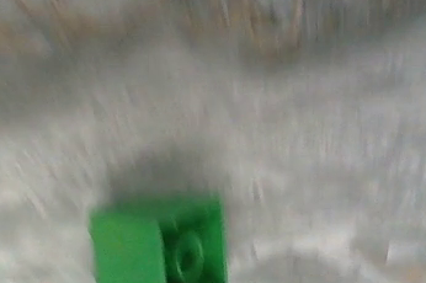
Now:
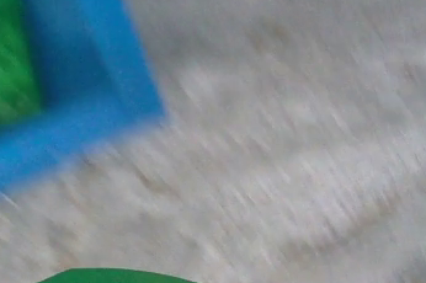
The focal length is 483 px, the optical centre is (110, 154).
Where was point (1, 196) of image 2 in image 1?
out of view
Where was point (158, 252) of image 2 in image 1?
out of view
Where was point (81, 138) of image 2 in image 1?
out of view
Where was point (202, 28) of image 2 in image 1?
out of view
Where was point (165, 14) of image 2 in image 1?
out of view
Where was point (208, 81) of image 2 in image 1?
out of view
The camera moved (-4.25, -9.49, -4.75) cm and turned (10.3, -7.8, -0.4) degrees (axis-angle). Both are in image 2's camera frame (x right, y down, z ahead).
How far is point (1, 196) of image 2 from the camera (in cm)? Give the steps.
Match in image 1: out of view, so can't triangulate
Estimated depth ≈ 22.4 cm
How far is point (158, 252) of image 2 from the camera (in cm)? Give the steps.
Match in image 1: out of view, so can't triangulate
Estimated depth ≈ 21.3 cm
